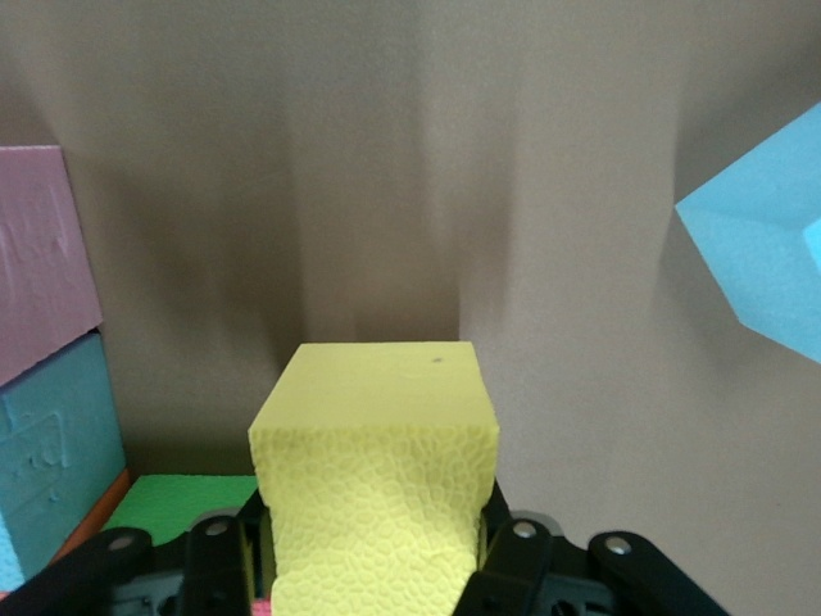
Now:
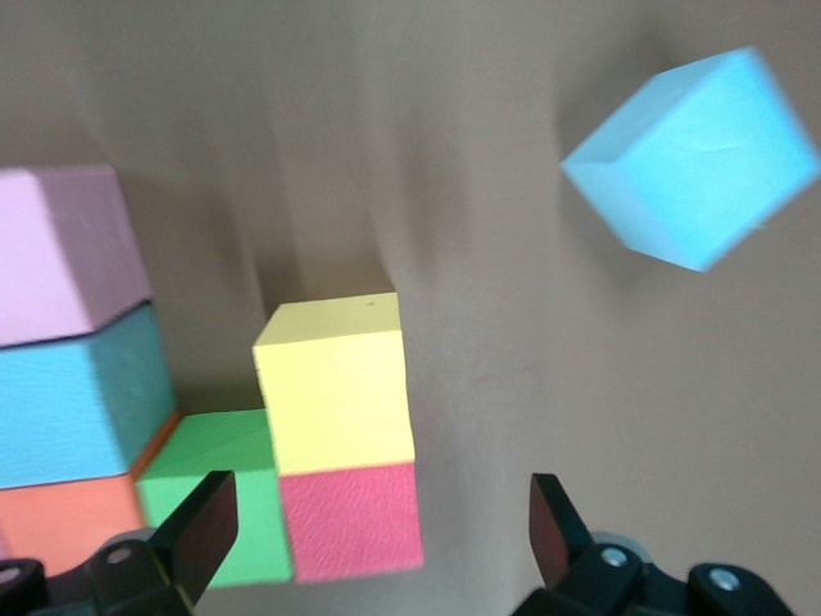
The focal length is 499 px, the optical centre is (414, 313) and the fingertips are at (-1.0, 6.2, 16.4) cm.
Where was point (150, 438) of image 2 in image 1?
[80, 518]
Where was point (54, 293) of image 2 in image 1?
out of view
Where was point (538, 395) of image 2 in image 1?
[592, 493]
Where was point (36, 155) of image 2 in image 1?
out of view
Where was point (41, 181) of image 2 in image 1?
out of view
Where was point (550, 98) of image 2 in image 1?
[677, 111]
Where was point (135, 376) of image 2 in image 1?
[63, 440]
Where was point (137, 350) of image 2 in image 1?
[70, 403]
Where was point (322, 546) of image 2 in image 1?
out of view
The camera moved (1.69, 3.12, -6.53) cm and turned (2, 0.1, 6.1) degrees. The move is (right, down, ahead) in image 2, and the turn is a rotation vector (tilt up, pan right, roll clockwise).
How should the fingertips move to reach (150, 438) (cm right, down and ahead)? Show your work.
In image 1: (80, 518)
Lens distortion: small
With the camera's turn undone = (80, 518) rotated by (-2, -0.1, -6.1) degrees = (98, 574)
Shift in y = 574 − 438 = 136 px
Pixels from centre = 574 − 313 = 261 px
Depth = (focal length × move down − pixels from centre × move ahead) ÷ shift = (499 × 3.12 − 261 × (-6.53)) ÷ 136 = (1556.88 − (-1704.33)) ÷ 136 = 3261.21 ÷ 136 = 24.0 cm
Right of the camera = (x − centre x) × depth ÷ focal length = (150 − 414) × 24.0 ÷ 499 = -12.7 cm
Down from the camera = (y − centre y) × depth ÷ focal length = (438 − 313) × 24.0 ÷ 499 = 6.0 cm
From the fingertips = (right, down, depth) − fingertips = (-12.7, 6.0, 24.0) − (-1.0, 6.2, 16.4) = (-11.7, -0.2, 7.6) cm
Between the fingers? no
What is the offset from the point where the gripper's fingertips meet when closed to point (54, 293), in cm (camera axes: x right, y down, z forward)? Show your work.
In image 1: out of view, so can't triangulate
Depth ≈ 18.7 cm
Right of the camera ≈ -13.7 cm
Down from the camera ≈ -0.8 cm
From the fingertips = (right, down, depth) − fingertips = (-13.7, -0.8, 18.7) − (-1.0, 6.2, 16.4) = (-12.7, -7.0, 2.3) cm
Between the fingers? no
